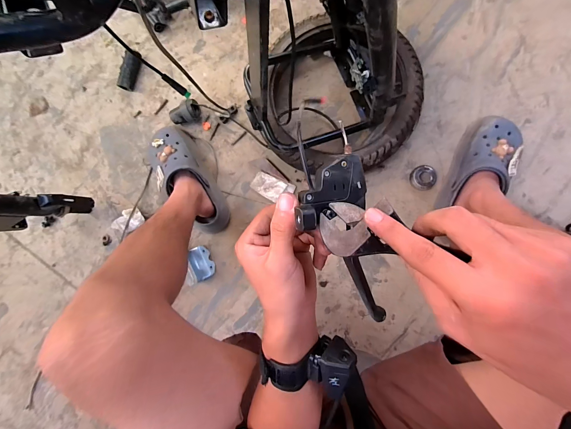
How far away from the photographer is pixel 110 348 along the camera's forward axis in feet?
0.82

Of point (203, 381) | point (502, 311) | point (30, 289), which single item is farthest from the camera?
point (30, 289)

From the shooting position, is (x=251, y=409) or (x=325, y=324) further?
(x=325, y=324)

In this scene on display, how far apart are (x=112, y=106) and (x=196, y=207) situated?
1.264ft

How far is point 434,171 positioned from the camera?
0.60m

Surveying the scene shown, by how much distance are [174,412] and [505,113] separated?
79.5 cm

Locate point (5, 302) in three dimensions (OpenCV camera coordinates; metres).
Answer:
(-0.676, 0.213, 0.657)

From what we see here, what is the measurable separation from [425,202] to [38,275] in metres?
0.94

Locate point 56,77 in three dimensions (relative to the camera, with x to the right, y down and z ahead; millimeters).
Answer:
(-608, -364, 723)

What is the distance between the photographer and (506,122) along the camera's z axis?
1.787 feet

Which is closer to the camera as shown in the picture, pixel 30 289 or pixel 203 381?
pixel 203 381

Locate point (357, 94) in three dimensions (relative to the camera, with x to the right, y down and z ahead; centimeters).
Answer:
(16.6, -27.5, 62.6)

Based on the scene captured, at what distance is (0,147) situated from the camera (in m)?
0.70

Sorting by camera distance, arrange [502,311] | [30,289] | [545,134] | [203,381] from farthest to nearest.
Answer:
[30,289] → [545,134] → [203,381] → [502,311]

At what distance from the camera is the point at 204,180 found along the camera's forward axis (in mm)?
620

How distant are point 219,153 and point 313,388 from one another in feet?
1.76

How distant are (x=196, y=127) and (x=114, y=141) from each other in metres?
0.21

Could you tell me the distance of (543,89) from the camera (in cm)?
59.4

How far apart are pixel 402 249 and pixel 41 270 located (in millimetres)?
846

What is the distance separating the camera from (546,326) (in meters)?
0.14

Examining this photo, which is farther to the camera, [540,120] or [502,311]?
[540,120]

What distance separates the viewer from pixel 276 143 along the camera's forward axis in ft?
1.82

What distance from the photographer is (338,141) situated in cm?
61.6
